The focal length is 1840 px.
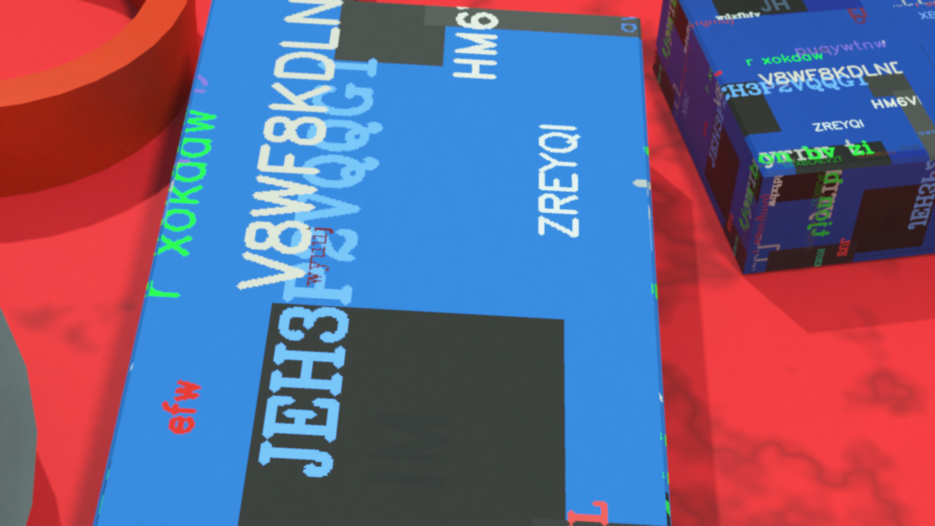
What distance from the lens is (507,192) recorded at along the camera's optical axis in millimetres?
343

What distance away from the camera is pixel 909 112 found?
0.378m

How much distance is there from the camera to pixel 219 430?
0.977 feet

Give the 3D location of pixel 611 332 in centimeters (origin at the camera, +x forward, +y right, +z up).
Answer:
(31.8, 2.5, -1.2)

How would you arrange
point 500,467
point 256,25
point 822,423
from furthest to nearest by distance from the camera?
point 256,25
point 822,423
point 500,467

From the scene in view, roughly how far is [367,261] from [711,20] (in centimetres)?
11.2

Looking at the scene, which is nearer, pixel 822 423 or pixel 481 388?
pixel 481 388

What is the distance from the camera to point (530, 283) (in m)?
0.326

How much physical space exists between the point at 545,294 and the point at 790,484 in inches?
2.38

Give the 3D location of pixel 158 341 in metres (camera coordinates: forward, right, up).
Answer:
(0.312, -0.052, -0.013)

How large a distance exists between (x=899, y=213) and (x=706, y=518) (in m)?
0.084

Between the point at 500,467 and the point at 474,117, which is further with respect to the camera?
the point at 474,117

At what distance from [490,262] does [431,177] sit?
25mm

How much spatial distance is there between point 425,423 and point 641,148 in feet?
0.271

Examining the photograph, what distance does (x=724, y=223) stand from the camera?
389 mm

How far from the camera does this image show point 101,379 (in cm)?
35.2

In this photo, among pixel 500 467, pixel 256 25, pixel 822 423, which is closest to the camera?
pixel 500 467

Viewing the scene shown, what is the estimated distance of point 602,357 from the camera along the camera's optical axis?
12.36 inches

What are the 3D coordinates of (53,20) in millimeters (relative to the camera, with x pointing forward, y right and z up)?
(433, -97, 57)

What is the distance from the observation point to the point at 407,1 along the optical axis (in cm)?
44.5

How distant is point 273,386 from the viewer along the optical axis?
1.002 feet

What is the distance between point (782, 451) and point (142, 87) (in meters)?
0.154
